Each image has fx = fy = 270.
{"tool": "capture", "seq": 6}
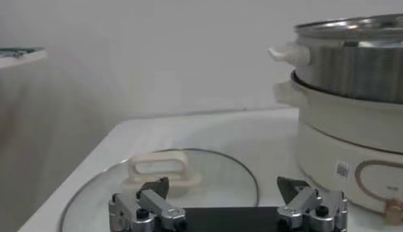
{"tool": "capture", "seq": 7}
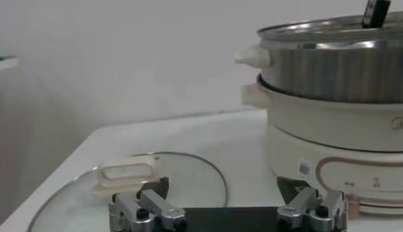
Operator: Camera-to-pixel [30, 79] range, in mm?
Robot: about 722 millimetres
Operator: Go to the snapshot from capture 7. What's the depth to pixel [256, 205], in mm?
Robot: about 371 millimetres
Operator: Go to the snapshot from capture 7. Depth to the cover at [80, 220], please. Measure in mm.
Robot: about 383 millimetres
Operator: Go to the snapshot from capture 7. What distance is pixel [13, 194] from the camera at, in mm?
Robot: about 840 millimetres
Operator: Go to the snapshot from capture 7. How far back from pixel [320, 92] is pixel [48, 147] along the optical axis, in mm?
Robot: about 486 millimetres
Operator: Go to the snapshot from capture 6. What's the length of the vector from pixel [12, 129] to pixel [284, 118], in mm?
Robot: about 767 millimetres
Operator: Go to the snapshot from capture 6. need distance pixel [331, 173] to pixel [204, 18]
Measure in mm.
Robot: about 462 millimetres
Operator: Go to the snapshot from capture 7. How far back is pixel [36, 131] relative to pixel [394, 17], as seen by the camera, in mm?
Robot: about 333 millimetres
